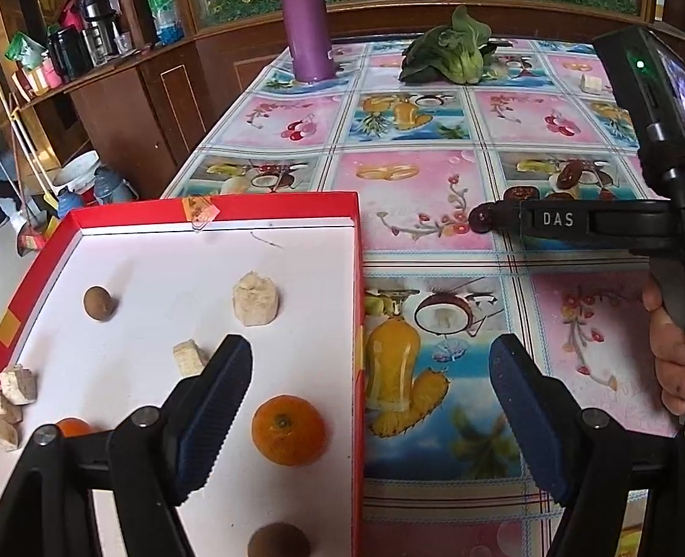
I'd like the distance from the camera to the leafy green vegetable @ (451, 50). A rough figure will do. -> The distance between the lens and the leafy green vegetable @ (451, 50) is 40 centimetres.
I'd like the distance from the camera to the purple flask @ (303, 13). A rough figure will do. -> The distance between the lens and the purple flask @ (303, 13) is 43 centimetres.
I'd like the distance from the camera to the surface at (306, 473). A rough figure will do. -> The distance between the lens and the surface at (306, 473) is 16 centimetres.
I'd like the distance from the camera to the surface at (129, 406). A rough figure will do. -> The distance between the lens and the surface at (129, 406) is 19 centimetres.
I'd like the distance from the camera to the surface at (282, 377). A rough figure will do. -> The distance between the lens and the surface at (282, 377) is 20 centimetres.
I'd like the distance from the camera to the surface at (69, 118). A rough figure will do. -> The distance between the lens and the surface at (69, 118) is 154 centimetres.
